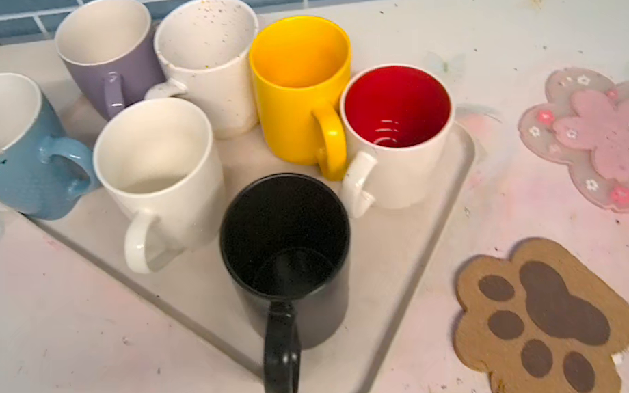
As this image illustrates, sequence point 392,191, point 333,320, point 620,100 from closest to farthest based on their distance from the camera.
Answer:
1. point 333,320
2. point 392,191
3. point 620,100

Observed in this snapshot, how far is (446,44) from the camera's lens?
498 millimetres

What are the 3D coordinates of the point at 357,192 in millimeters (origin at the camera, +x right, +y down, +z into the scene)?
(31, -3, 339)

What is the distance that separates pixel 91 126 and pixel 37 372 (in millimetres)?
225

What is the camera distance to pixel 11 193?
35.4 cm

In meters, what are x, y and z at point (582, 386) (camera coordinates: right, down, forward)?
(0.181, 0.119, 0.326)

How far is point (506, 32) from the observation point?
504mm

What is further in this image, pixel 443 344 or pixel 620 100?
pixel 620 100

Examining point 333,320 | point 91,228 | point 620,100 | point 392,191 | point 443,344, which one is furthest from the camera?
point 620,100

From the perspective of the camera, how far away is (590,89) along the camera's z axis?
45.9cm

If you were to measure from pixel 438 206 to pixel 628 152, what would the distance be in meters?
0.183

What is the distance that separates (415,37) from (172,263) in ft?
1.112

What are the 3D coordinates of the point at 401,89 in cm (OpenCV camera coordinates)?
(7.2, -8.3, 37.8)

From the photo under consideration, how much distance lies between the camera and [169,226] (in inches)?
12.83

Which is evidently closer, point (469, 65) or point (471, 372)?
point (471, 372)

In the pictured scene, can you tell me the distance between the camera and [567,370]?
1.086 feet

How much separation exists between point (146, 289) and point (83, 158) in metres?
0.110

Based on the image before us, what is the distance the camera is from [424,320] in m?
0.353

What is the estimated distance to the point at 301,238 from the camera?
14.26 inches

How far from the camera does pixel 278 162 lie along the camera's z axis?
0.425m

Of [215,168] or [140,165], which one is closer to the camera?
[215,168]

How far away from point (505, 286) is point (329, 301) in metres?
0.153

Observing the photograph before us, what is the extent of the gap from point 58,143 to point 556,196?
40.5 cm
